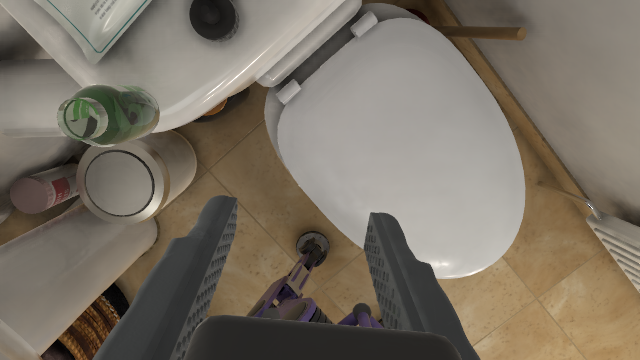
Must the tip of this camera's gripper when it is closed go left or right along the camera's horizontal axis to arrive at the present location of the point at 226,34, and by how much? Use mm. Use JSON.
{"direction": "left", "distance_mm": 60}

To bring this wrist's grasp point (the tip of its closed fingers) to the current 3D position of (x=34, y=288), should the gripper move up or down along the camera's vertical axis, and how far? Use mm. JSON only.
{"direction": "down", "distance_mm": 158}

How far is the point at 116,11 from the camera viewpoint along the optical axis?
0.943ft

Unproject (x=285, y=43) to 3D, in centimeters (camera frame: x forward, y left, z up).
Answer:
(33.2, 2.8, 11.0)

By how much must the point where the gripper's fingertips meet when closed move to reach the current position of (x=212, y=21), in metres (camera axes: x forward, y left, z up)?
(0.116, 0.067, 0.127)

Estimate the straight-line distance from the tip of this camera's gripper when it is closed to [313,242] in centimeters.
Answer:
93.7

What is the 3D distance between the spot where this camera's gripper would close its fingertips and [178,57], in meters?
0.209

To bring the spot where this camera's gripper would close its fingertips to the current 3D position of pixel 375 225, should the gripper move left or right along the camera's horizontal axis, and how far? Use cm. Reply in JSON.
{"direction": "right", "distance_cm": 2.8}

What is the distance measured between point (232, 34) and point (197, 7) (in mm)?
36

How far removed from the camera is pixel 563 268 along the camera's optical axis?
1200mm

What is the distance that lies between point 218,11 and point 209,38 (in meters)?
0.020

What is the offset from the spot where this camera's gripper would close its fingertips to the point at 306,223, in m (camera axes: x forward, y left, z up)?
(0.977, 0.030, -0.104)

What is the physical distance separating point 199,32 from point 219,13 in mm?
20

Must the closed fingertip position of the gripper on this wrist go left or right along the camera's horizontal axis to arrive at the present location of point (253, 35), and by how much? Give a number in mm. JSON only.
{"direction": "left", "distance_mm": 43}

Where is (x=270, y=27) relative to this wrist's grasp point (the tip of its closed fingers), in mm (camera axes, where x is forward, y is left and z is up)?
(143, 30, 133)

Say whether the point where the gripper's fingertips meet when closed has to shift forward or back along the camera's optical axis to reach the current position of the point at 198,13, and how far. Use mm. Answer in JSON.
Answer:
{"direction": "forward", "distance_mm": 105}

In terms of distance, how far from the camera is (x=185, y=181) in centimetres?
99.6

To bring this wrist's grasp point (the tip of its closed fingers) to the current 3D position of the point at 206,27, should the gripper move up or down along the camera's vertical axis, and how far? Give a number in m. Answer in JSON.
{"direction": "up", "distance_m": 0.126}

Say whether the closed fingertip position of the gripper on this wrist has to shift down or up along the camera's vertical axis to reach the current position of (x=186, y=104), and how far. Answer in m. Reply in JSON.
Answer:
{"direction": "up", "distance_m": 0.077}

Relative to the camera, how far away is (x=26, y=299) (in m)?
0.641
